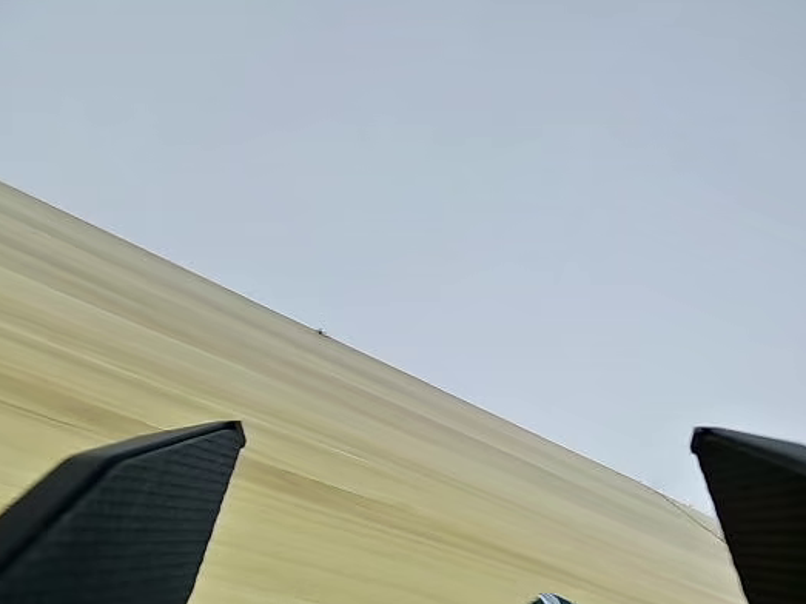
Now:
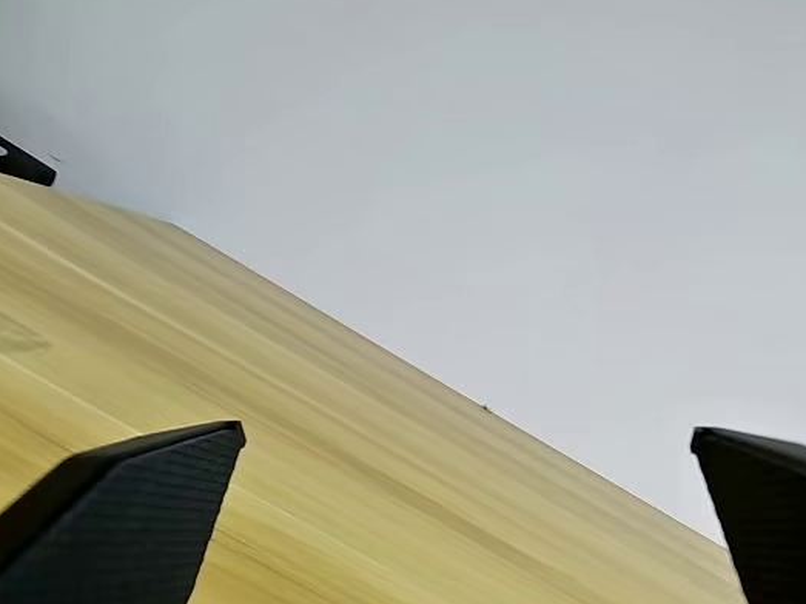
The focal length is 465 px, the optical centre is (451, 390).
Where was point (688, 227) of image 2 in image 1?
[507, 106]
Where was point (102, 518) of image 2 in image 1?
on the gripper
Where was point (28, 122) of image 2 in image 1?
out of view
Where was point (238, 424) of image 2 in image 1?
on the gripper
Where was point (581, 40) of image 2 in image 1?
out of view
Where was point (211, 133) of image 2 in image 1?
out of view
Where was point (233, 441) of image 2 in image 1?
on the gripper
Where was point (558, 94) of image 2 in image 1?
out of view
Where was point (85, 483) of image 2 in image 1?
on the gripper
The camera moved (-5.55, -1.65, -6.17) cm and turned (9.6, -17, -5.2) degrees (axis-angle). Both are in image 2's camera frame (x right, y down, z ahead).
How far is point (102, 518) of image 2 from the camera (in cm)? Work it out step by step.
Match in image 1: it moves with the camera, so can't triangulate
Estimated depth ≈ 5.8 cm
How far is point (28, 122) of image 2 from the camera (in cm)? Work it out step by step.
Match in image 1: out of view, so can't triangulate
Estimated depth ≈ 73.0 cm
